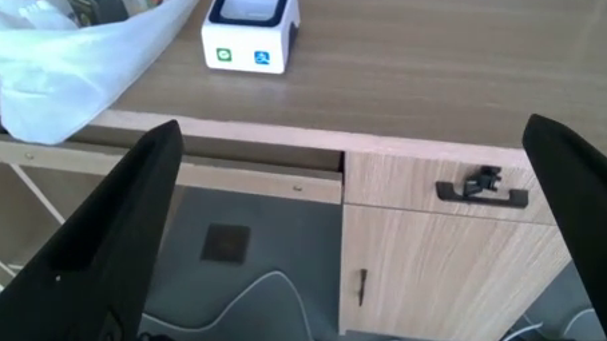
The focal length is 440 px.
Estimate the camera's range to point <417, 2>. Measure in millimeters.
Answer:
About 601 mm.
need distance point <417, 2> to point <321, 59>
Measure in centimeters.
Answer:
Somewhere around 18.7 cm.
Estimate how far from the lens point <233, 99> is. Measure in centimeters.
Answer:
Looks like 48.9 cm.
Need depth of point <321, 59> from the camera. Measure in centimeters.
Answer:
52.8 cm.
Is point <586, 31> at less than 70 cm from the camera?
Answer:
Yes.
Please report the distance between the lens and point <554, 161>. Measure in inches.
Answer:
Depth: 4.1 in.
